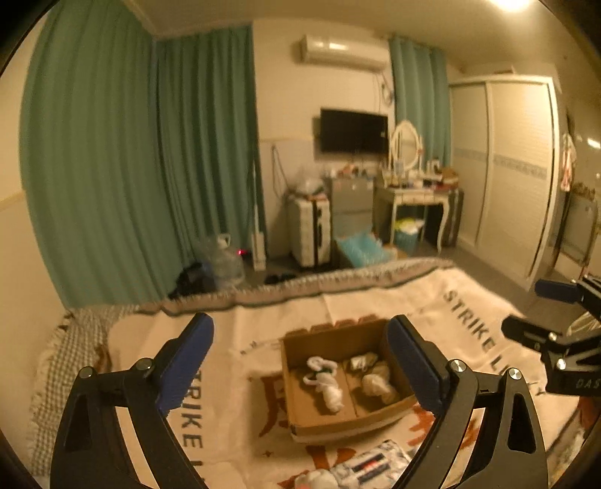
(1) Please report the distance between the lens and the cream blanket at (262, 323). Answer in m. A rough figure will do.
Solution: about 0.6 m
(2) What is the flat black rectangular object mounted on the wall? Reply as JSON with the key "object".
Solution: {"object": "television"}
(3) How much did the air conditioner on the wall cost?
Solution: The photo doesn't show what it cost, so I can't tell.
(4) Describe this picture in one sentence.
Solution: A gripper reaches toward an open cardboard box holding whitish bundles on a bed with a cream blanket, in a room with green curtains, a wardrobe and a dressing table.
